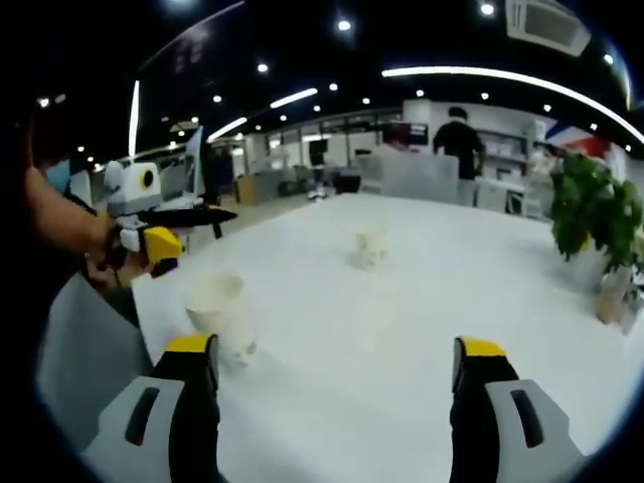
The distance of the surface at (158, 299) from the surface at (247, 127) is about 244in.
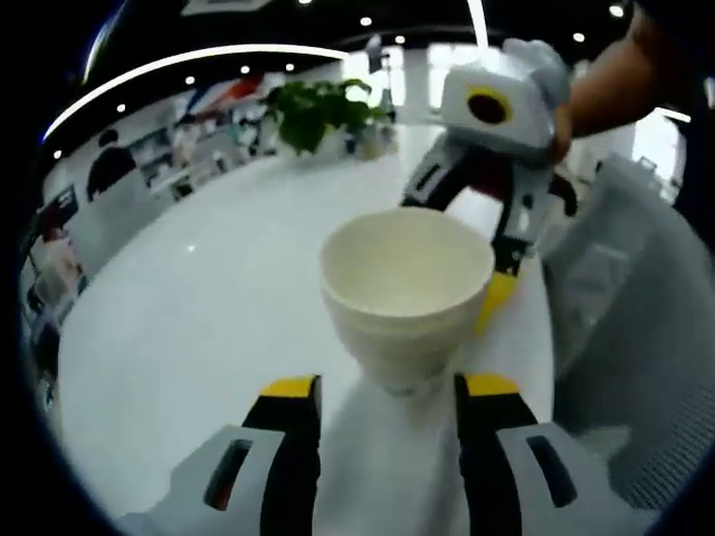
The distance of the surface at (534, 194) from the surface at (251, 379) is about 10in.
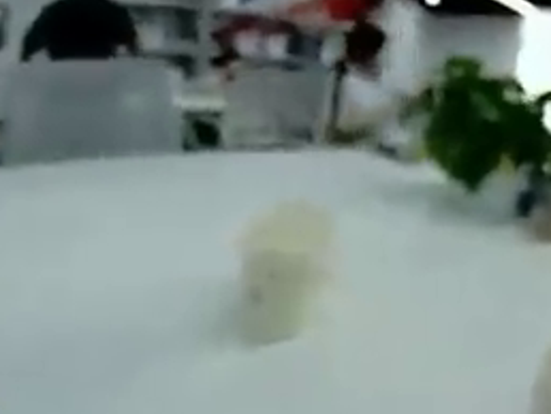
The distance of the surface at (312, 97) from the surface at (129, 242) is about 97in.
